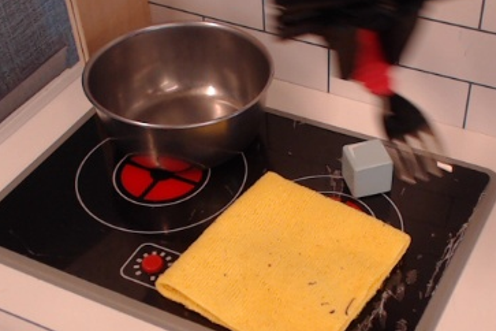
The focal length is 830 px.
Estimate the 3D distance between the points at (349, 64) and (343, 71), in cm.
0.6
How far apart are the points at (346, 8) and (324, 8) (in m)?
0.012
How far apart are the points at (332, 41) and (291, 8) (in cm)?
3.4
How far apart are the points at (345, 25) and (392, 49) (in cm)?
4.8
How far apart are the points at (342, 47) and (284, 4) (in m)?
0.042
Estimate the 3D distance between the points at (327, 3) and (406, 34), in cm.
5.7
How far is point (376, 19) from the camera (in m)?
0.444
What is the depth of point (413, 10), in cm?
40.2
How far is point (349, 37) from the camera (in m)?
0.403
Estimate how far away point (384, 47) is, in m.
0.446
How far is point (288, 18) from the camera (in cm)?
39.1
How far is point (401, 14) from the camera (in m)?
0.407
